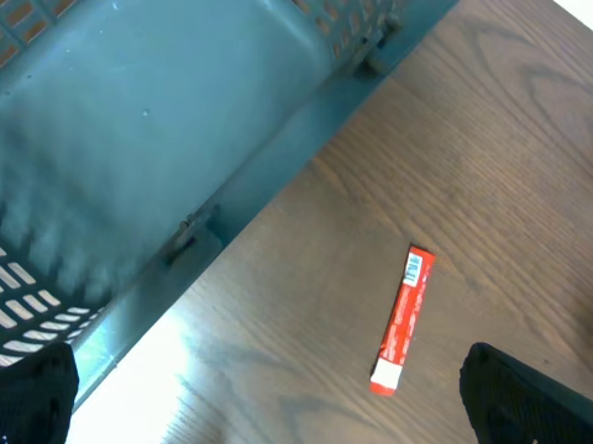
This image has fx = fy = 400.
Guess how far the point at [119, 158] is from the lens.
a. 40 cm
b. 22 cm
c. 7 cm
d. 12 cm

a.

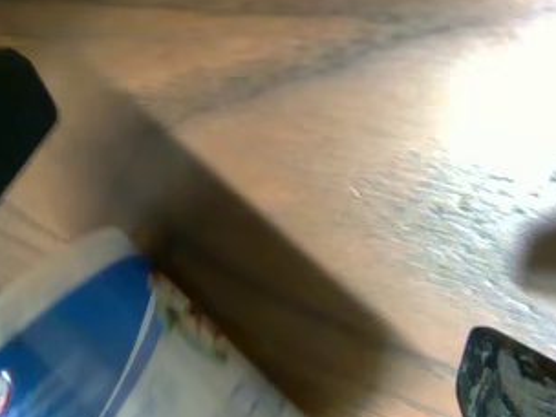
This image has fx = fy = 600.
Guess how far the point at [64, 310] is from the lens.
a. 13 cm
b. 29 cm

a.

